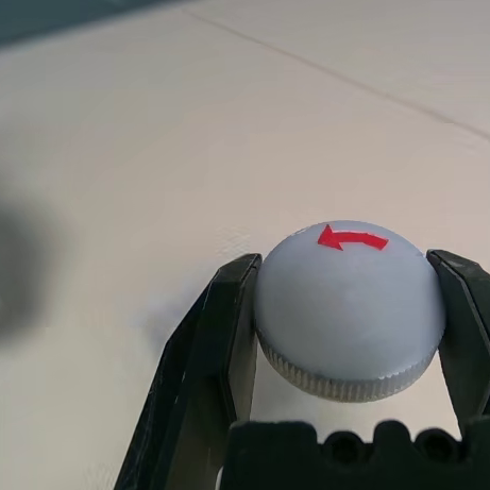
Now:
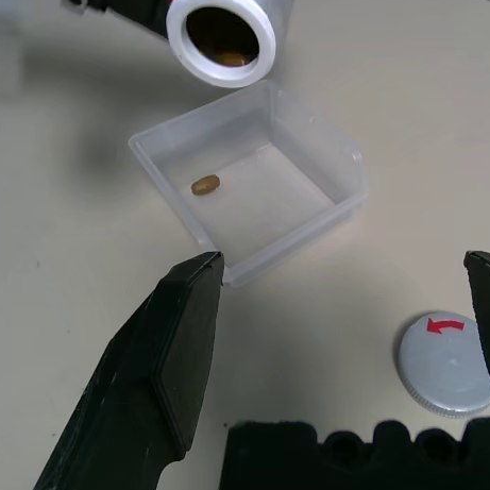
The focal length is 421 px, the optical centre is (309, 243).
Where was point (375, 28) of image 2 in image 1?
[371, 161]
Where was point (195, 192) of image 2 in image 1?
hidden
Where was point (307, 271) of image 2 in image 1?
hidden
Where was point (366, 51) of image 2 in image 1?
[362, 187]
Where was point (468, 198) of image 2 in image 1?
hidden
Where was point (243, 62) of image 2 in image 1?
moved
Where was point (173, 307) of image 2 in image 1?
on the gripper
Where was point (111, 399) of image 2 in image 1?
on the gripper
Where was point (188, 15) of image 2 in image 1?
moved
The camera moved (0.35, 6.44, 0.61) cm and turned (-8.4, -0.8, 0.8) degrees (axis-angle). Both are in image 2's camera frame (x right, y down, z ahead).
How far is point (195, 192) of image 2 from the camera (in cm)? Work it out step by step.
Match in image 1: hidden, so can't triangulate
Depth ≈ 27.9 cm
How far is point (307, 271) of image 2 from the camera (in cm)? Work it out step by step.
Match in image 1: hidden, so can't triangulate
Depth ≈ 24.7 cm
